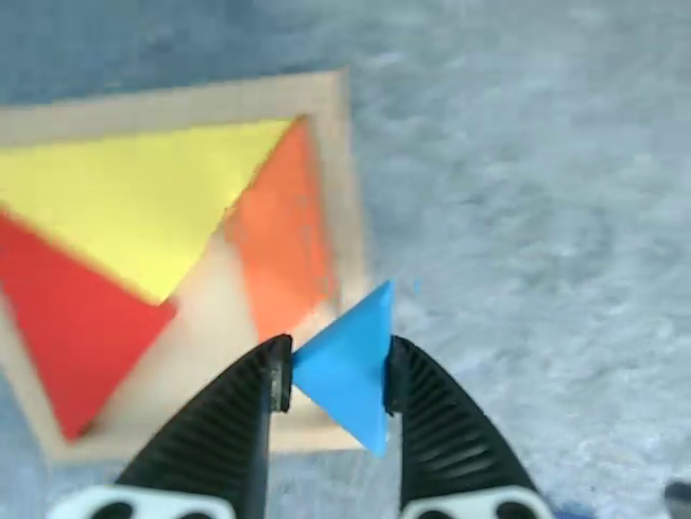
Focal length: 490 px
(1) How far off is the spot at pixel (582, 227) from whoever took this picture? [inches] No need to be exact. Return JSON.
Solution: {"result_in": 6}
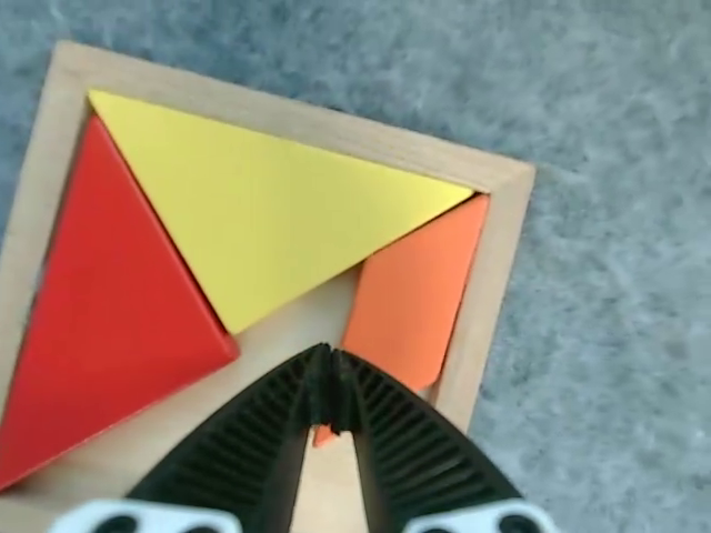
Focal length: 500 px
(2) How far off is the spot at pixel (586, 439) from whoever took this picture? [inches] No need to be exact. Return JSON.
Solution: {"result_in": 5}
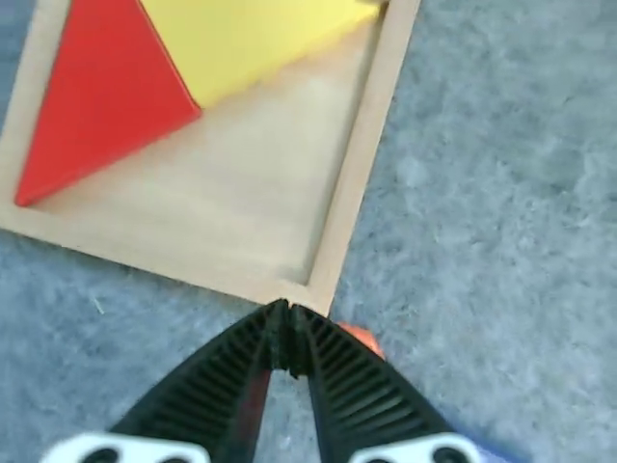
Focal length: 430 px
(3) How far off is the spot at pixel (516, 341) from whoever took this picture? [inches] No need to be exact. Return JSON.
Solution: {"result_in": 6}
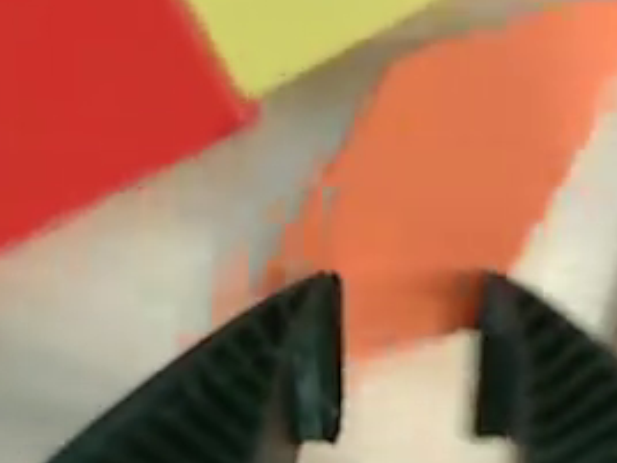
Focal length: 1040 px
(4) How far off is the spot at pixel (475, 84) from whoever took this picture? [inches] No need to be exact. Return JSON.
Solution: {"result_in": 5}
